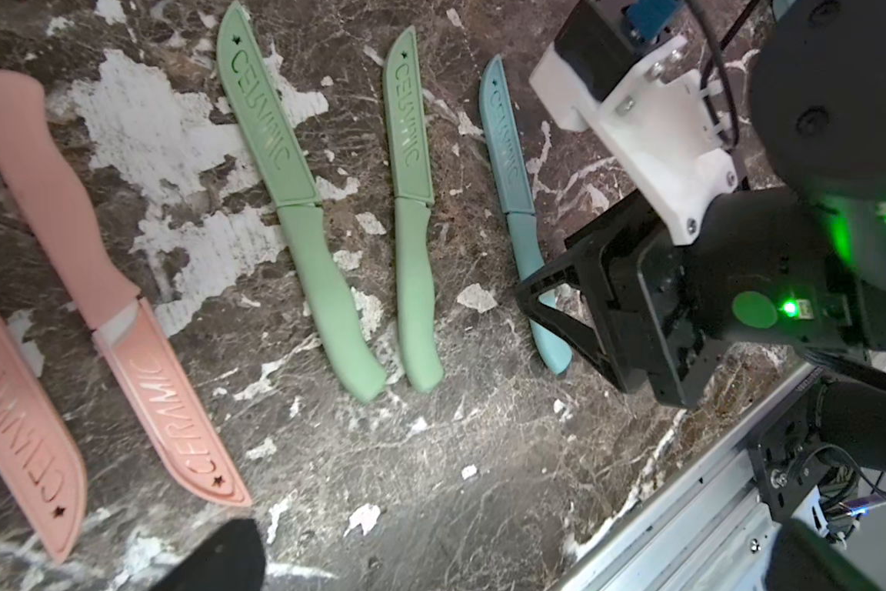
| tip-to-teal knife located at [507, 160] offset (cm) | 0.3 to the left; 0.1 up; 21.7 forward |
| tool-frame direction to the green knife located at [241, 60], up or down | up |
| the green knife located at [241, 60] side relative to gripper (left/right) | left |
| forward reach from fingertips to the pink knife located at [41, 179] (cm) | 11.0 |
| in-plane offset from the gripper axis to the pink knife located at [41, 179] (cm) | 16.5 to the left; 2.8 up |
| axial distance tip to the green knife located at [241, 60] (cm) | 16.9 |
